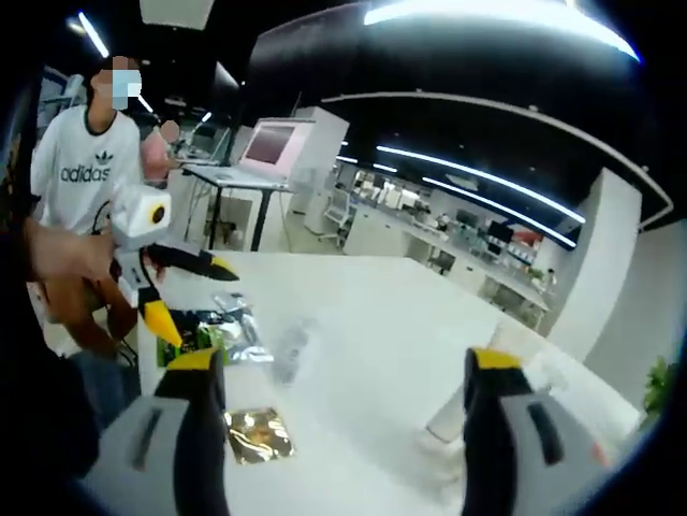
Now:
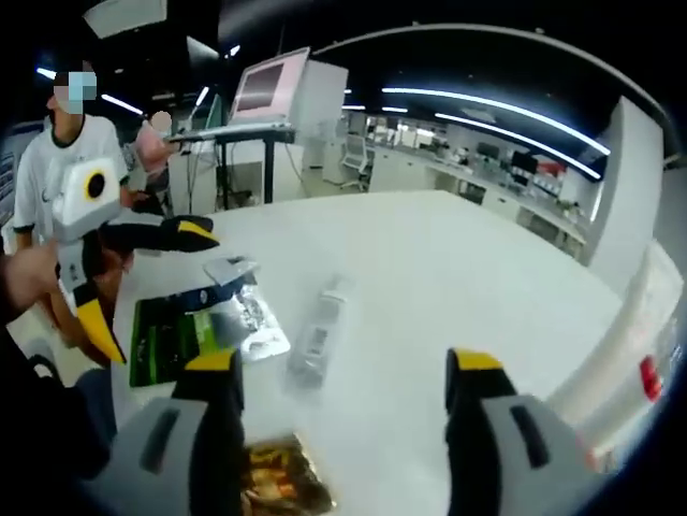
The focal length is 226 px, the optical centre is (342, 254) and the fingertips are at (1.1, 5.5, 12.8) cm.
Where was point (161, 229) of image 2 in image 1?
[198, 258]
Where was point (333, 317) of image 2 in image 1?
[304, 344]
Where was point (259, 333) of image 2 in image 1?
[253, 348]
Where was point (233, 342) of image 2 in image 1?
[236, 350]
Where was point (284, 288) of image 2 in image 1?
[271, 322]
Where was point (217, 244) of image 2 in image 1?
[236, 279]
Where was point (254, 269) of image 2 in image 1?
[250, 305]
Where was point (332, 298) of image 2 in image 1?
[305, 333]
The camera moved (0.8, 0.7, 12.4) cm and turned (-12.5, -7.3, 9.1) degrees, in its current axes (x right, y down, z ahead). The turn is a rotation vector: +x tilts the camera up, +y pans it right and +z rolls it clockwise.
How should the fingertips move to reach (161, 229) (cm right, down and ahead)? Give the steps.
Same point in image 1: (198, 258)
Lens distortion: too large to triangulate
Depth by eye: about 17.3 cm
Right of the camera: about -18.3 cm
Down from the camera: about -2.6 cm
From the fingertips = (right, down, depth) - fingertips = (-18.3, -2.6, 17.3) - (1.1, 5.5, 12.8) = (-19.4, -8.1, 4.5) cm
Is that point where the fingertips would close? no
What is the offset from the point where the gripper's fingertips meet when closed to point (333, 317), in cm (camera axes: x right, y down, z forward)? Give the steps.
Same point in image 1: (304, 344)
Lens distortion: too large to triangulate
Depth by eye: about 18.5 cm
Right of the camera: about -0.8 cm
Down from the camera: about 5.3 cm
From the fingertips = (right, down, depth) - fingertips = (-0.8, 5.3, 18.5) - (1.1, 5.5, 12.8) = (-1.9, -0.2, 5.7) cm
Is that point where the fingertips would close? no
